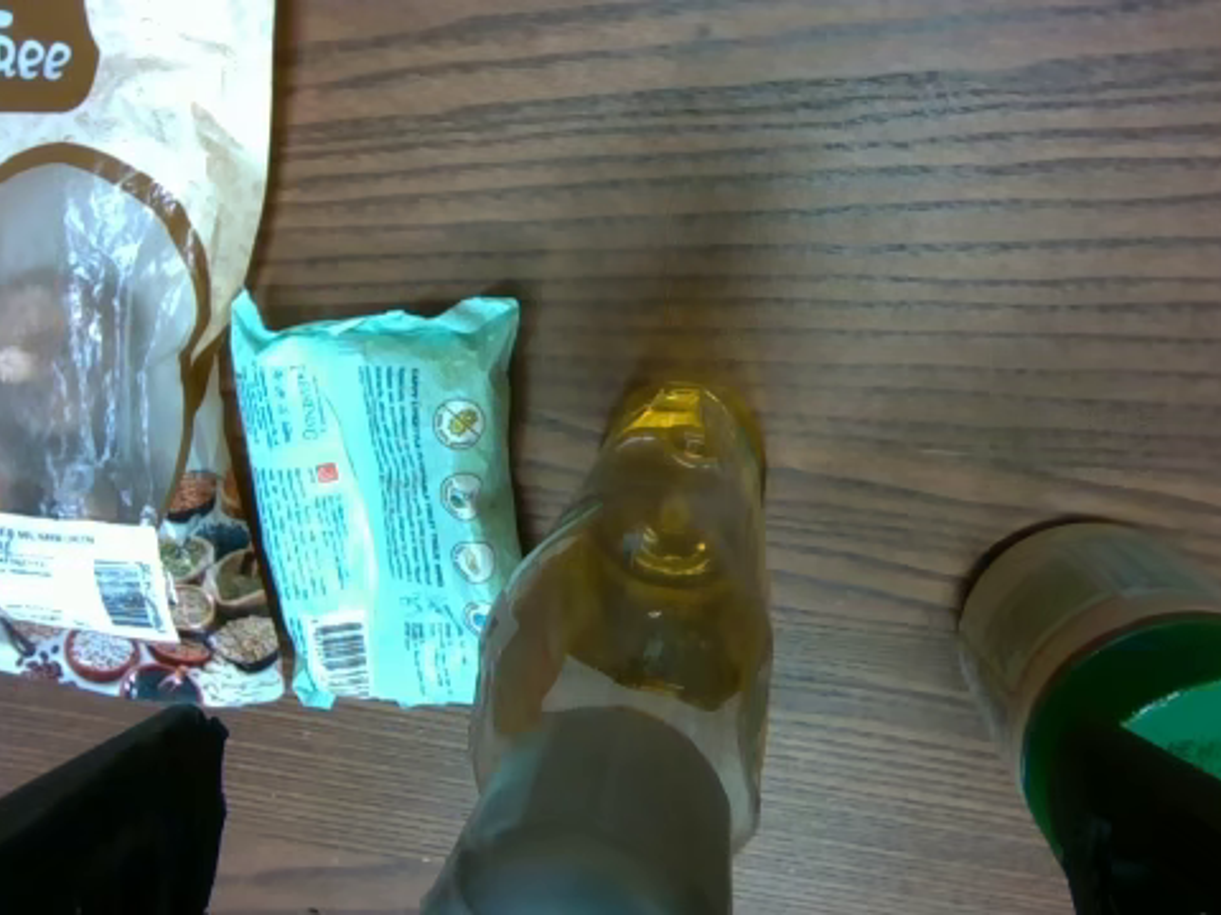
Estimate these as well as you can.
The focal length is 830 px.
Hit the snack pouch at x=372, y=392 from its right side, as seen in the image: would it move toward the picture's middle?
no

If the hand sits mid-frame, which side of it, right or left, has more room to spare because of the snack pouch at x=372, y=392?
right

